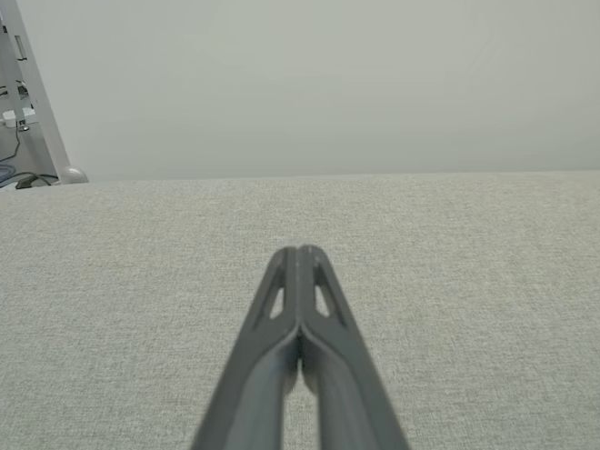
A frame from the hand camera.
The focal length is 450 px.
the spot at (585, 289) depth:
312 mm.
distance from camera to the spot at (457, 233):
368 mm.
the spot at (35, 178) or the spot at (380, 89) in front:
The spot at (380, 89).
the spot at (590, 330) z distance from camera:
282 mm.
